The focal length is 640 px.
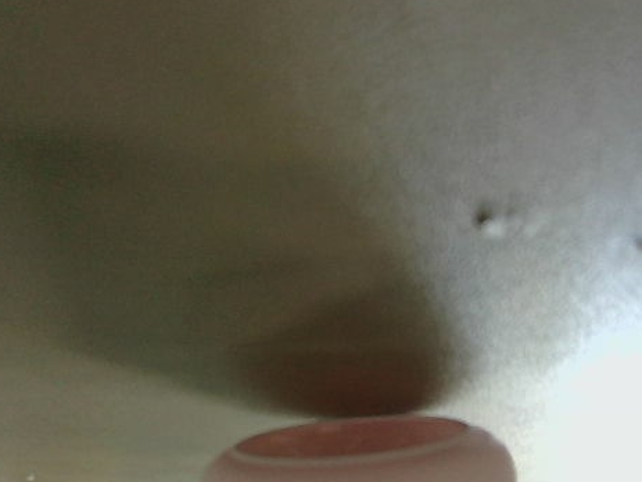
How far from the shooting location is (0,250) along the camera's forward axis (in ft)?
0.243

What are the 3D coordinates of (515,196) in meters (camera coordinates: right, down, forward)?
(0.019, -0.004, 0.062)

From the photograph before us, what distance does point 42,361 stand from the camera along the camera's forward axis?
0.110m

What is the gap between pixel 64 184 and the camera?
0.061 m

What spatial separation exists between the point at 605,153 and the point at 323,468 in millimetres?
65

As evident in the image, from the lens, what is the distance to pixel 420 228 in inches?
2.66

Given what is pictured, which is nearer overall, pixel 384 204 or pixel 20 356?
pixel 384 204

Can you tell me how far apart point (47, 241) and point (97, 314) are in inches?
0.85

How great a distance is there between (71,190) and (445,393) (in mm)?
86

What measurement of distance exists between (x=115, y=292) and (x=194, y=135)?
37 millimetres

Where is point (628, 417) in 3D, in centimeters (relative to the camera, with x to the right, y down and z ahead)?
(6.8, 3.9, 13.9)

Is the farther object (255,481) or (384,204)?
(255,481)

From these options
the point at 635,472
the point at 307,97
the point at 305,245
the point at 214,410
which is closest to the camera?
the point at 307,97

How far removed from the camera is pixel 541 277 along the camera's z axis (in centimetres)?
7.7

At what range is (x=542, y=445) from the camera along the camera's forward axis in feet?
0.551

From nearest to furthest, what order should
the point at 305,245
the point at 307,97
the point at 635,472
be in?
the point at 307,97
the point at 305,245
the point at 635,472

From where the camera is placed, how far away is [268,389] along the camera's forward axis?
12.3cm

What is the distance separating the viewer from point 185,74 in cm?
4.8

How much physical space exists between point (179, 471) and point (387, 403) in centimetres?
10.8

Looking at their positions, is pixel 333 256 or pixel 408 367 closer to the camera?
pixel 333 256

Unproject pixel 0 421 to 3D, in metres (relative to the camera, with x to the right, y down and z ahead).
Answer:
(-0.074, 0.042, 0.150)

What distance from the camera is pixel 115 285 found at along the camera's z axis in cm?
8.2

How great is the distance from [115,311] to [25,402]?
6.0 centimetres
